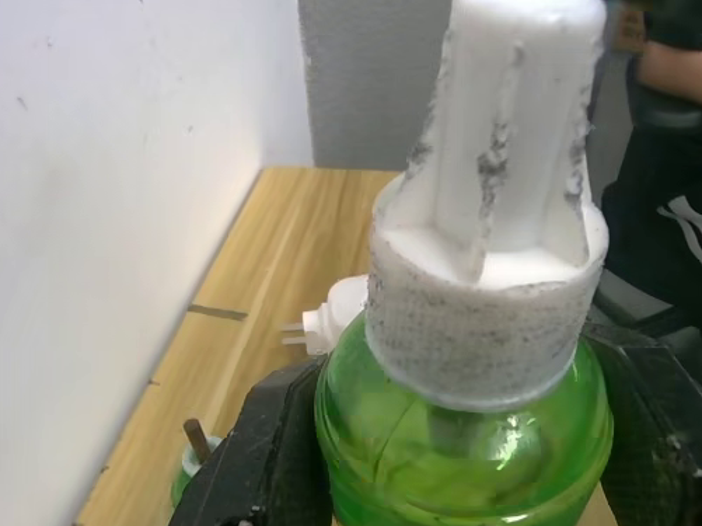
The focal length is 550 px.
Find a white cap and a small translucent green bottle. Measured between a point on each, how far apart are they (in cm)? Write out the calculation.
White cap: at (488, 241), depth ≈ 5.9 cm
Small translucent green bottle: at (457, 504), depth ≈ 6.8 cm
Difference in the image plane ≈ 3.1 cm
Depth difference = 6.8 - 5.9 = 0.9 cm
Straight-line distance = √(difference in the image plane² + depth difference²) = √(3.1² + 0.9²) = 3.2 cm
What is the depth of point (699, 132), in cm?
79.9
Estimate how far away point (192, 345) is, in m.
0.355
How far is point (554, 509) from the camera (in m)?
0.070
